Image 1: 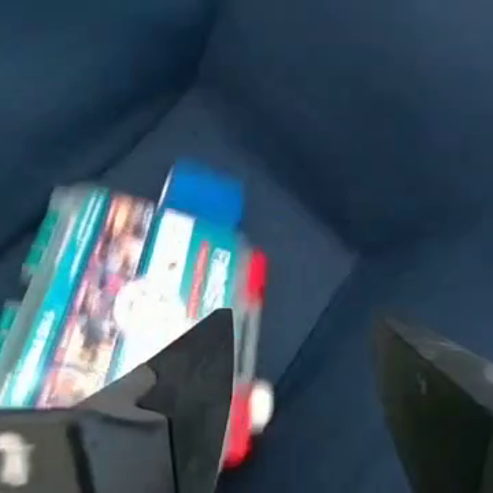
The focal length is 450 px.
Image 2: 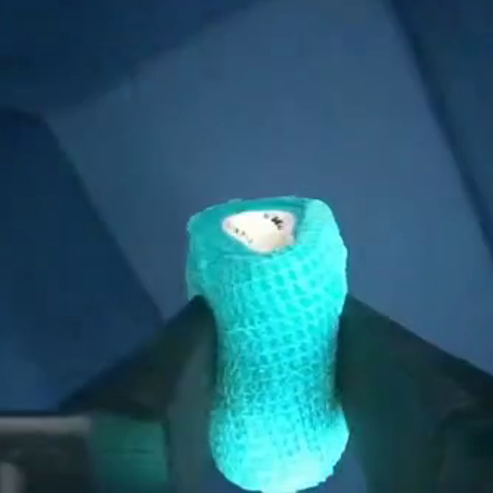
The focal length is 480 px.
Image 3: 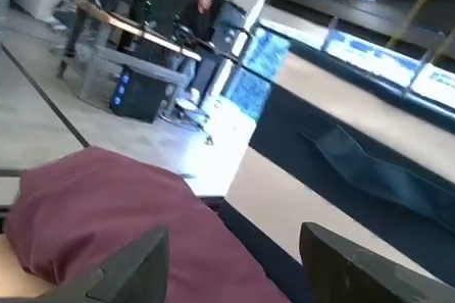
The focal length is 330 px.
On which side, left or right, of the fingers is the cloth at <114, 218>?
Confirmed: left.

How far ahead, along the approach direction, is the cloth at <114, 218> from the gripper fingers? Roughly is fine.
13 centimeters ahead.

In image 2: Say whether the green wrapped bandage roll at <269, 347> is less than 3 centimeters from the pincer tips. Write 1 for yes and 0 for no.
1

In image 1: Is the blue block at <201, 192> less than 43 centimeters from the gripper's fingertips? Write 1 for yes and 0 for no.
1

